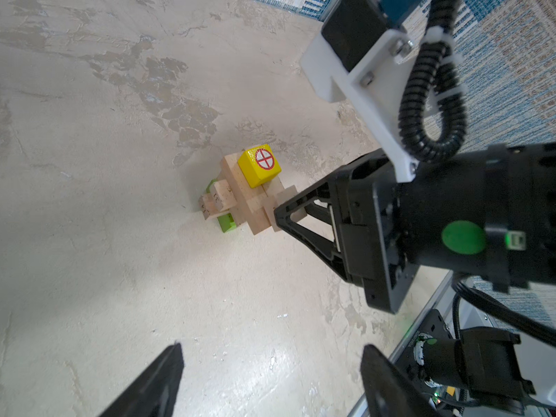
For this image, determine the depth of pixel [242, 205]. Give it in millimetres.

Roughly 221 millimetres.

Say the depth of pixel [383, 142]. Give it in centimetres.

Roughly 11.6 centimetres.

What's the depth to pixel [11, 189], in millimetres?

Roughly 208 millimetres.

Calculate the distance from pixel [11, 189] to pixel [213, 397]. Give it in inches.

Roughly 10.5 inches.

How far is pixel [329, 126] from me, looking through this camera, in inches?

Roughly 19.9 inches.

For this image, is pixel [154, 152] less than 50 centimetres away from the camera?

Yes.

